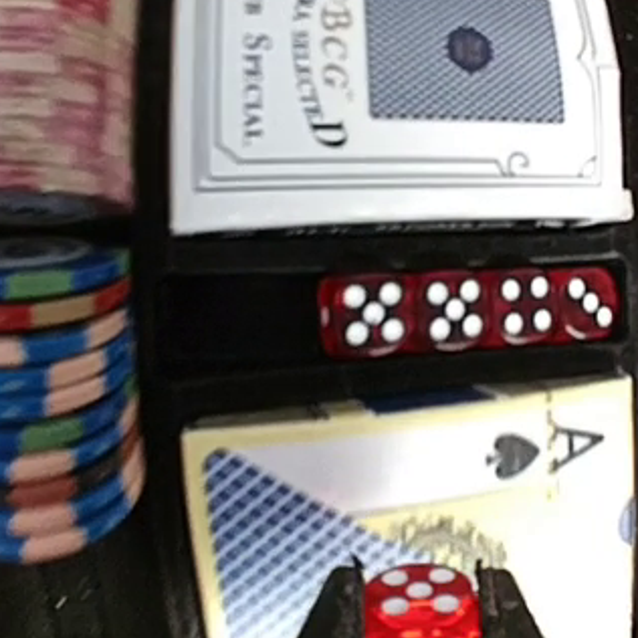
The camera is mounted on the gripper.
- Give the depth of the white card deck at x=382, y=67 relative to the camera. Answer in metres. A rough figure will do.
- 0.12 m
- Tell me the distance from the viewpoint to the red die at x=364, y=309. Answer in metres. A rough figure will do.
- 0.13 m
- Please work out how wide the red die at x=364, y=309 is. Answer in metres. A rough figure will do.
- 0.02 m
